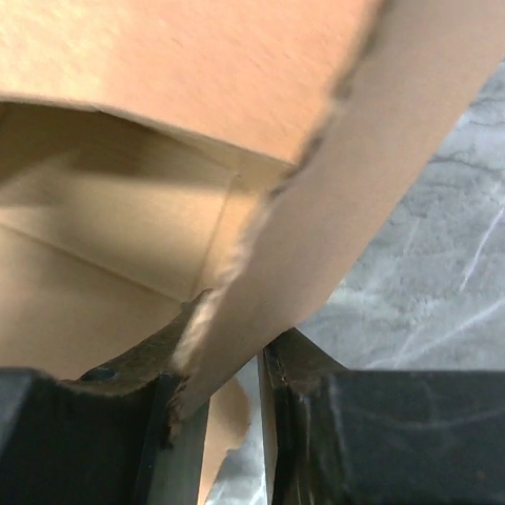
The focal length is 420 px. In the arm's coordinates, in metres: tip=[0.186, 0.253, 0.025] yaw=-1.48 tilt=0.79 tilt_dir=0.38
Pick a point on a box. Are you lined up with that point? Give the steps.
Box: pixel (98, 146)
Where the gripper would land, going straight down: (246, 293)
Error right in the picture ≈ -0.062 m
Error up in the picture ≈ 0.058 m
Picture right, in the arm's axes = (cos(yaw), sin(yaw)) = (cos(-1.48), sin(-1.48)) = (0.091, -0.996)
Picture up, in the arm's axes = (-sin(yaw), cos(yaw)) = (0.996, 0.091)
Move = error right × picture right + error up × picture up = -0.062 × (0.091, -0.996) + 0.058 × (0.996, 0.091) = (0.052, 0.067) m
New position = tip + move = (0.186, 0.253) + (0.052, 0.067) = (0.238, 0.320) m
Length of the move = √(0.052² + 0.067²) = 0.085 m
Lined up (within 0.02 m)? 0.085 ≥ 0.02, so no
